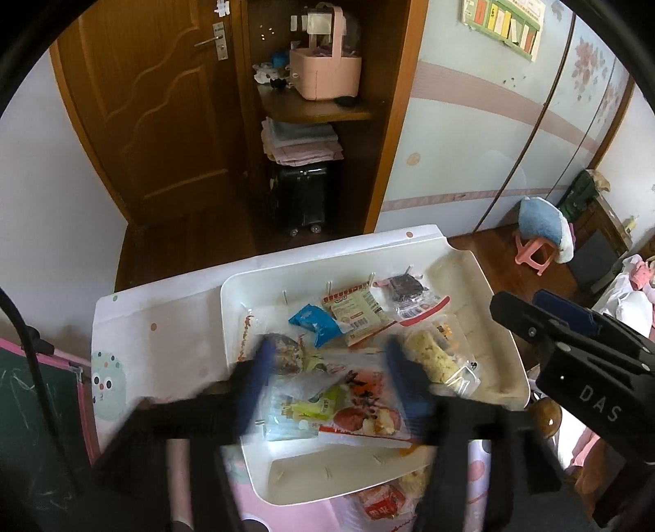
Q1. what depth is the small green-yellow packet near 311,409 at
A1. 236 millimeters

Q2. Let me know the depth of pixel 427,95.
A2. 516 millimeters

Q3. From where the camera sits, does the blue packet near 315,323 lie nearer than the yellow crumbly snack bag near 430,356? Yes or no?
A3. no

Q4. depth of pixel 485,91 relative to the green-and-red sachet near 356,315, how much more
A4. 197 millimeters

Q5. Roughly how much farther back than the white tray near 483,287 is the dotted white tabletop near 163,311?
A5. 46 millimeters

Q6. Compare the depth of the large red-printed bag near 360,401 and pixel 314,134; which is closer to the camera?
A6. the large red-printed bag near 360,401

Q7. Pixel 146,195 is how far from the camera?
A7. 1103 millimeters

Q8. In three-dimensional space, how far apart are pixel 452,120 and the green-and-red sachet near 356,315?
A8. 713 millimeters

